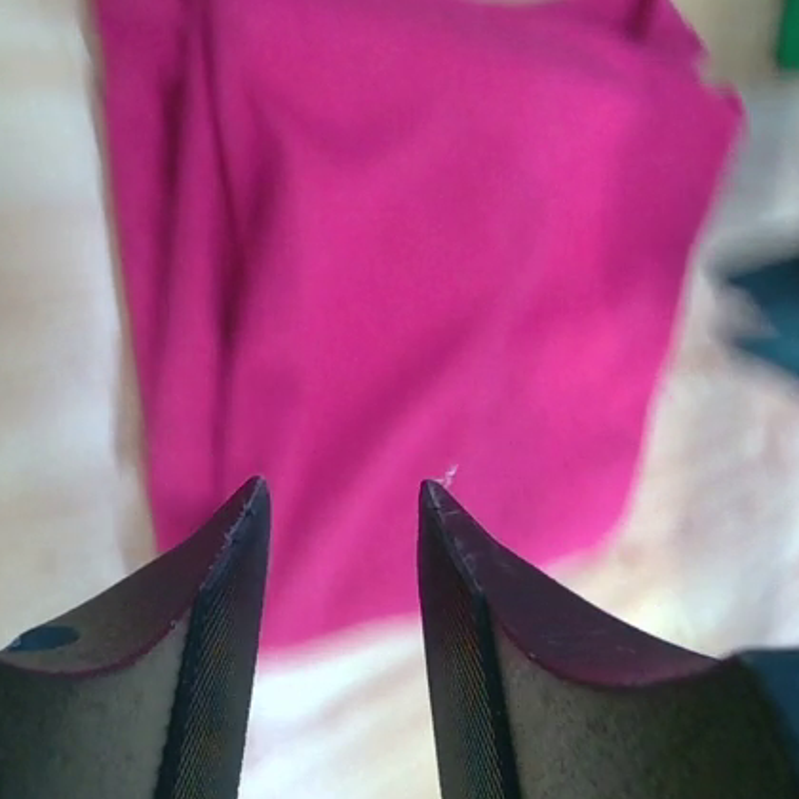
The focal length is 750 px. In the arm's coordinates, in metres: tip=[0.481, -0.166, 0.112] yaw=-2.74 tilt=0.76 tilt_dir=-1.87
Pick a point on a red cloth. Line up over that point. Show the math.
Red cloth: at (413, 204)
Spot straight below the gripper: (200, 400)
Offset right in the picture ≈ 0.063 m
Offset up in the picture ≈ 0.054 m
Picture right, in the arm's axes = (cos(yaw), sin(yaw)) = (cos(-2.74), sin(-2.74)) = (-0.920, -0.391)
Picture up, in the arm's axes = (-sin(yaw), cos(yaw)) = (0.391, -0.920)
Move = offset right × picture right + offset up × picture up = 0.063 × (-0.920, -0.391) + 0.054 × (0.391, -0.920) = (-0.037, -0.074) m
Goal = tip + move = (0.481, -0.166) + (-0.037, -0.074) = (0.444, -0.240) m
Distance to move = √((-0.037)² + (-0.074)²) = 0.083 m
Already lined up (within 0.02 m)? 0.083 ≥ 0.02, so no
